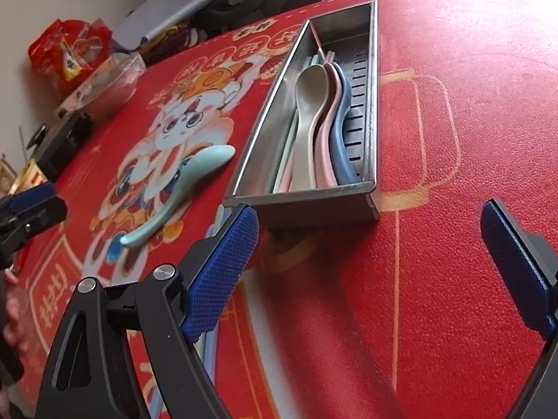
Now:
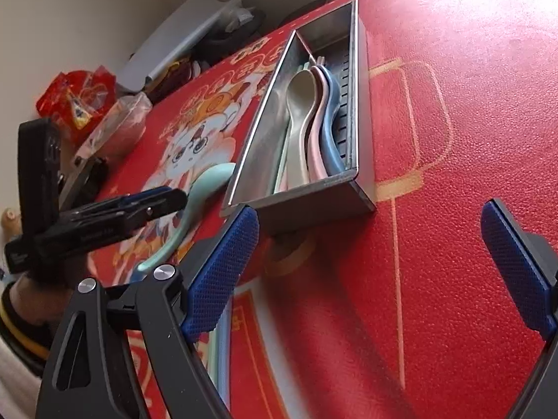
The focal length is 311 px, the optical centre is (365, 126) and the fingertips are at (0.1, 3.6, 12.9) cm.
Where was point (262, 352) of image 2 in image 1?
[252, 345]
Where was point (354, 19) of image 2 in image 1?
[374, 22]
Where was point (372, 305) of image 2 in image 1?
[370, 311]
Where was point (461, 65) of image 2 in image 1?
[473, 89]
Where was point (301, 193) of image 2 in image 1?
[311, 197]
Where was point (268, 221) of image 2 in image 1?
[269, 218]
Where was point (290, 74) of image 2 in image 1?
[300, 65]
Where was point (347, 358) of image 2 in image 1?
[342, 360]
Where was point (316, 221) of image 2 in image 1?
[320, 224]
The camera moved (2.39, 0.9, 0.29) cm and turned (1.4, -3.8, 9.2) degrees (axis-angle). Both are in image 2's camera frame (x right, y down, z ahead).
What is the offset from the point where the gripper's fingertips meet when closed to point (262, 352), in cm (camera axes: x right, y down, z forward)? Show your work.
In image 1: (252, 345)
Lens distortion: too large to triangulate
Depth by eye ≈ 13.4 cm
Right of the camera ≈ -5.9 cm
Down from the camera ≈ 12.7 cm
Offset = (right, down, depth) − fingertips = (-5.9, 12.7, 13.4) − (0.1, 3.6, 12.9) = (-6.0, 9.1, 0.5) cm
Between the fingers? no
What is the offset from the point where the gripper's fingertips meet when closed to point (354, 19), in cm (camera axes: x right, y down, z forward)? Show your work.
In image 1: (374, 22)
Lens distortion: small
With the camera's turn undone = (374, 22) rotated by (-1.4, 3.8, -9.2) degrees = (378, 28)
Parallax in x = 378 − 354 = 24 px
Pixels from centre = 378 − 365 = 13 px
Depth = (focal length × move right − pixels from centre × move ahead) / parallax = (311 × 2.39 − 13 × 0.29) / 24 = (743.29 − 3.77) / 24 = 739.52 / 24 = 30.8 cm
Right of the camera ≈ -1.1 cm
Down from the camera ≈ -11.1 cm
Offset = (right, down, depth) − fingertips = (-1.1, -11.1, 30.8) − (0.1, 3.6, 12.9) = (-1.2, -14.7, 17.9) cm
Between the fingers? no
